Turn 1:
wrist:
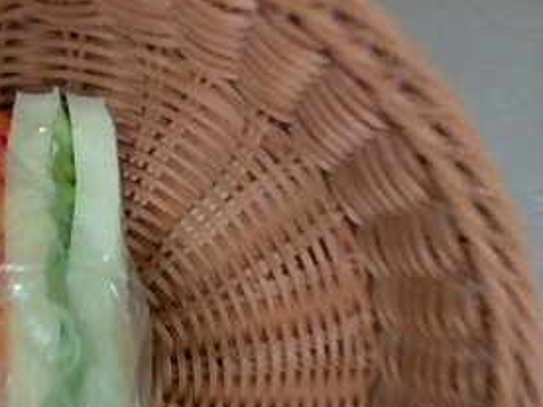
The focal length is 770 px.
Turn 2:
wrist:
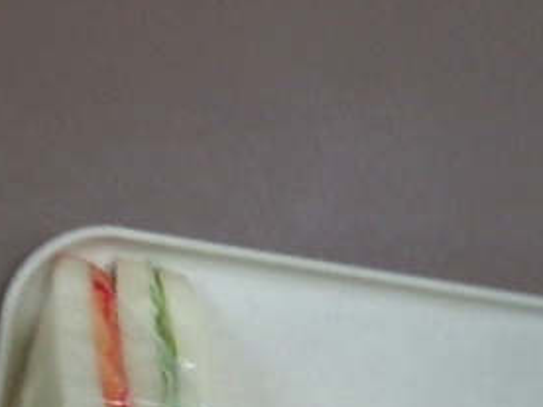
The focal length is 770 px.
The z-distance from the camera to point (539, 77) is 32.0 centimeters.
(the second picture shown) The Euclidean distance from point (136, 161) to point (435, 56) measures 12.6 centimeters.
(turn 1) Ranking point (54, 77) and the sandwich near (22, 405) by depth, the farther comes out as point (54, 77).
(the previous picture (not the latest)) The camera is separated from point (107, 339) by 16.6 centimeters.
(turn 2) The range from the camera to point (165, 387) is 23.2 centimeters.
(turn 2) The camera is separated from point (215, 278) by 26.9 centimeters.
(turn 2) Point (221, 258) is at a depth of 27.1 centimeters.
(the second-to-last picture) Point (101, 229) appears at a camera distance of 17.3 centimeters.
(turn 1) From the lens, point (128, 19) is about 21.4 centimeters away.
